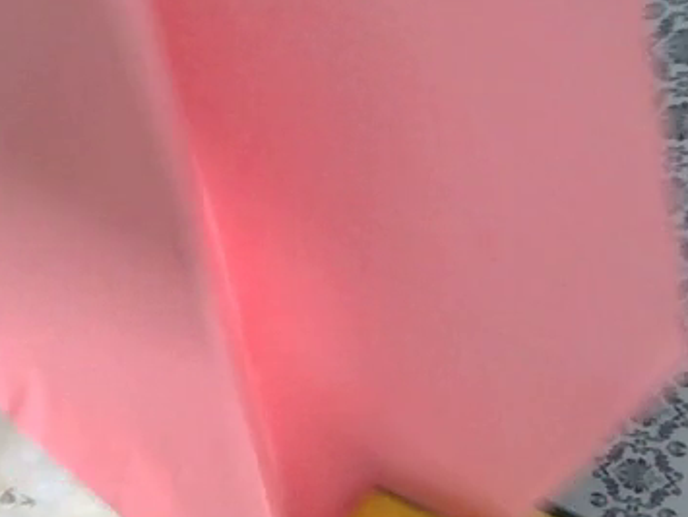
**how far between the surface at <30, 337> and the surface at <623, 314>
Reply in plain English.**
Measured in 3D, the distance from the surface at <30, 337> to the surface at <623, 314> is 132mm.

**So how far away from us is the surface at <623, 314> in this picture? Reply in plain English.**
The distance from the camera to the surface at <623, 314> comes out to 147mm.

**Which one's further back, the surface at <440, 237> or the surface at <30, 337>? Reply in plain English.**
Of the surface at <440, 237> and the surface at <30, 337>, the camera is farther from the surface at <30, 337>.

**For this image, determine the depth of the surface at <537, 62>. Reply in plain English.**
The z-distance from the camera to the surface at <537, 62> is 137mm.

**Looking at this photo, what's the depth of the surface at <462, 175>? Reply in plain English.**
The surface at <462, 175> lies at roughly 146mm from the camera.

